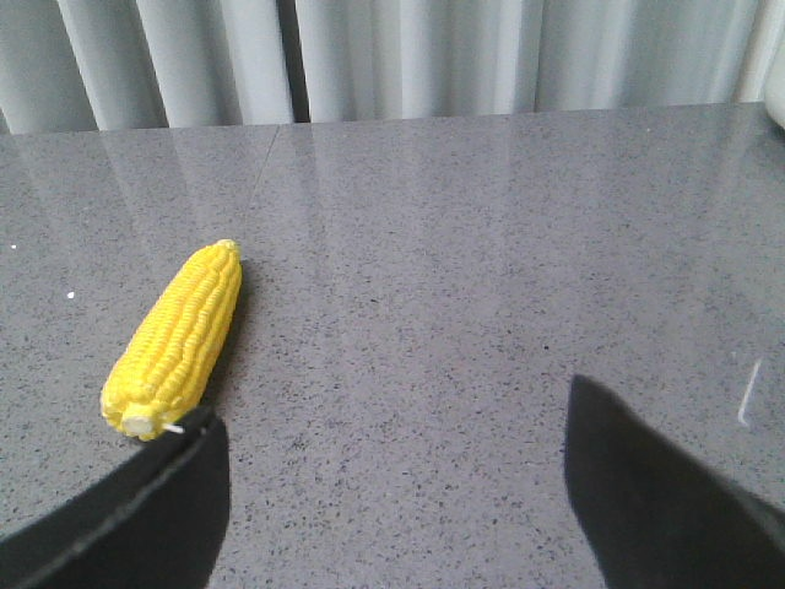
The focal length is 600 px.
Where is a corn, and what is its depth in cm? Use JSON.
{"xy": [156, 381], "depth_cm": 31.7}
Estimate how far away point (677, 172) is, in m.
0.581
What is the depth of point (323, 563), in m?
0.278
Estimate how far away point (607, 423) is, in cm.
9.9
